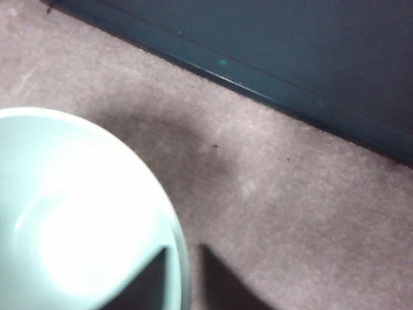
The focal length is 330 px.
Input: In this image, is the bowl at pixel [30, 222] less than 10 cm from the tips of the fingers?
Output: Yes.
